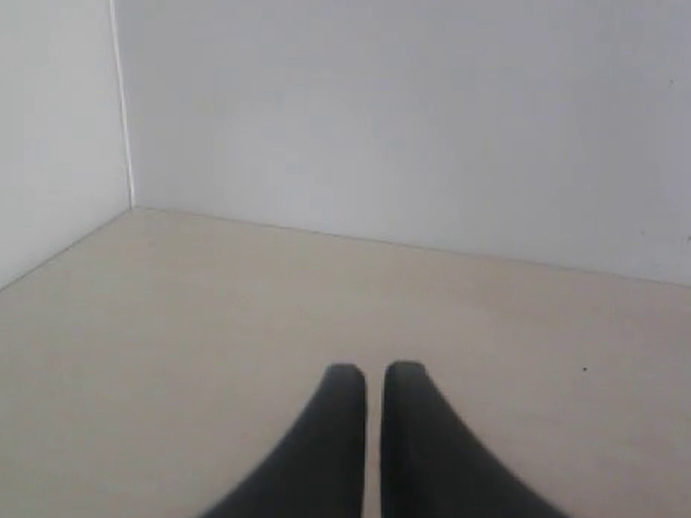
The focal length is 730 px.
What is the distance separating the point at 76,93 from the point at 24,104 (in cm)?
6.5

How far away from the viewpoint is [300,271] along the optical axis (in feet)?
2.173

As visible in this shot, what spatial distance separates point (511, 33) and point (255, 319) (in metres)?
0.307

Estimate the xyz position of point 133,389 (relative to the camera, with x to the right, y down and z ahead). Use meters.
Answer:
(-0.140, 0.086, 0.496)

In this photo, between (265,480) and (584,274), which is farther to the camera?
(584,274)

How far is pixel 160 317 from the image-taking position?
581 mm

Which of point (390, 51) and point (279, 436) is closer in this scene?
point (279, 436)

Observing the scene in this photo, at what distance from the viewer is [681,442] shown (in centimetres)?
45.4

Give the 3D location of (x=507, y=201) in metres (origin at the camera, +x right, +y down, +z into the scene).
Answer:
(0.146, -0.052, 0.654)

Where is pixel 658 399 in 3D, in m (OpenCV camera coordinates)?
(0.213, 0.096, 0.494)

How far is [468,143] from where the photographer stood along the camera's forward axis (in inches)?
25.14

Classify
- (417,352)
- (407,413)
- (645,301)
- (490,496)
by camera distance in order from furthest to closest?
(645,301), (417,352), (407,413), (490,496)

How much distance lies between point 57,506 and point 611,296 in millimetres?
457

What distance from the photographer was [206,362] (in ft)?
1.728

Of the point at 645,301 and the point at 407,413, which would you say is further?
the point at 645,301

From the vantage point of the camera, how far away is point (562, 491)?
1.359ft

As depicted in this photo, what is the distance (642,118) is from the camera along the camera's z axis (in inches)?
23.03

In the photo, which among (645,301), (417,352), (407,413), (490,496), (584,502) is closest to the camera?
(490,496)

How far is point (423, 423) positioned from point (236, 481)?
350 mm

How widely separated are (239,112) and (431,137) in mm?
183

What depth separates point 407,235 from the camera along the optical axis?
0.701m

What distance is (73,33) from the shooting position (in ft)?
2.067

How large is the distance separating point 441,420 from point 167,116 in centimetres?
66.6
